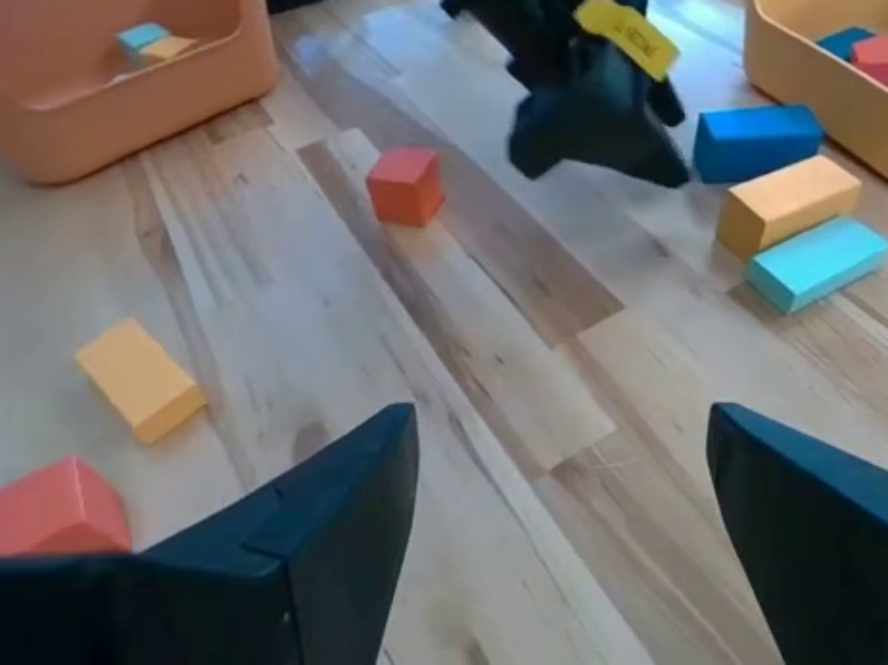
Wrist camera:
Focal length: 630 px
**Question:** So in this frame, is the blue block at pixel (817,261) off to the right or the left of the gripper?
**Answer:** right

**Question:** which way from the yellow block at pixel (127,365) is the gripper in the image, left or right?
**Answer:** right

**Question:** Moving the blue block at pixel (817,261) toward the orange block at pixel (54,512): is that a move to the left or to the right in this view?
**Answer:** left

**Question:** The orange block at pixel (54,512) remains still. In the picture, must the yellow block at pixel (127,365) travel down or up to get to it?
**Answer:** down

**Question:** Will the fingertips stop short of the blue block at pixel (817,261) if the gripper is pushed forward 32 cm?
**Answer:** nope

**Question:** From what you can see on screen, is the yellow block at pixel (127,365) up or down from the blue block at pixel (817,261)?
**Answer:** down

